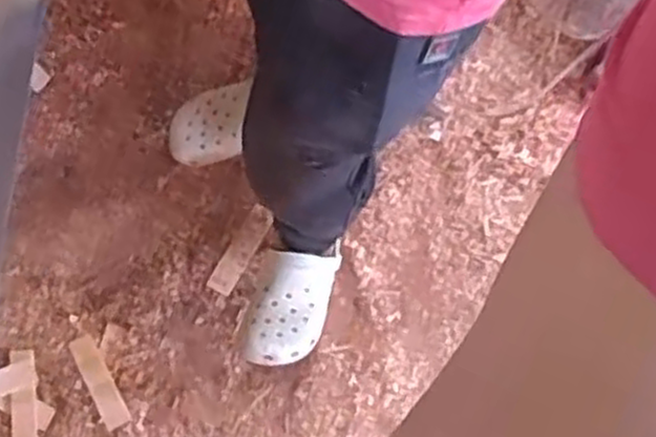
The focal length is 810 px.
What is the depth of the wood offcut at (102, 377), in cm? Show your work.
Opposite edges: (77, 336), (120, 429)
Actual size: about 15.7 cm
Apparent size = sqrt((120 - 77)^2 + (429 - 336)^2) = 102 px
Depth = focal length * actual size / apparent size = 810 * 15.7 / 102 = 124.7 cm
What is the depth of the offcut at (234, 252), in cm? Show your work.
Opposite edges: (265, 211), (215, 294)
Actual size: about 15.6 cm
Apparent size = sqrt((265 - 215)^2 + (294 - 211)^2) = 97 px
Depth = focal length * actual size / apparent size = 810 * 15.6 / 97 = 130.3 cm
